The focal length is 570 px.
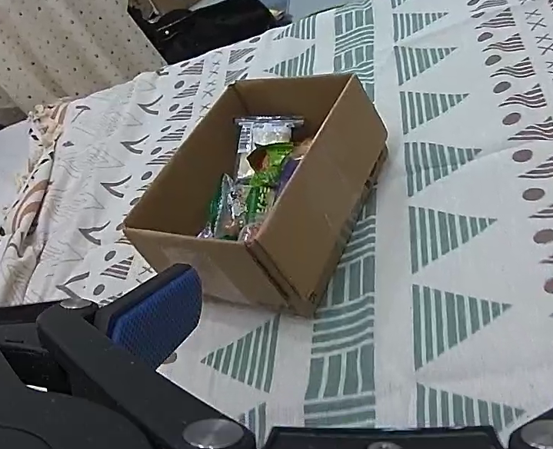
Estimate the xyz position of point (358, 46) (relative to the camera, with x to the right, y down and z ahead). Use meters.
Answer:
(0.103, -0.227, 0.704)

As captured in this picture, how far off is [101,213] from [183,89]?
240mm

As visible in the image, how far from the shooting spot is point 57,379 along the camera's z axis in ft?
0.292

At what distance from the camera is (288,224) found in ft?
1.398

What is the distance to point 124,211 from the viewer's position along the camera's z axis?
0.711 m

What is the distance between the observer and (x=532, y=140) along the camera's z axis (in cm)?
47.2

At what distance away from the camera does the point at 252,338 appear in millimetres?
483

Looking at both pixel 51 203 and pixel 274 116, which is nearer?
pixel 274 116

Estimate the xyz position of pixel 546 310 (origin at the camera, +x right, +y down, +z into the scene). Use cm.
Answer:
(18.5, 6.6, 36.8)

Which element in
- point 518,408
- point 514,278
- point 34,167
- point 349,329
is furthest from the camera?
point 34,167

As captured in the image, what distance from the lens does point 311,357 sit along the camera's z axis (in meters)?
0.444

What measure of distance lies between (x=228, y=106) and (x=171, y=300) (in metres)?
0.483

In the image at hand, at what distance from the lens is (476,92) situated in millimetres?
543

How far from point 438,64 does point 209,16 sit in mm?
1038

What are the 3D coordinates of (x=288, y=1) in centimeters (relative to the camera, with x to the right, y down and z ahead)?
(2.6, -77.7, 191.3)

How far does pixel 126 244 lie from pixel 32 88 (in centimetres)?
62.9

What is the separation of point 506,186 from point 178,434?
0.448m

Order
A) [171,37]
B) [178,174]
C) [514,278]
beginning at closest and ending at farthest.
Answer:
[514,278], [178,174], [171,37]

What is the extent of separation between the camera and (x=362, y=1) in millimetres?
756

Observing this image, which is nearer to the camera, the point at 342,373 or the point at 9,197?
the point at 342,373

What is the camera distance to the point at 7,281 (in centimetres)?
67.4

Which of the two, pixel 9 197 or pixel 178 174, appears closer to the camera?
pixel 178 174

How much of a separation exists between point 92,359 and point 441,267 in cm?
38.9
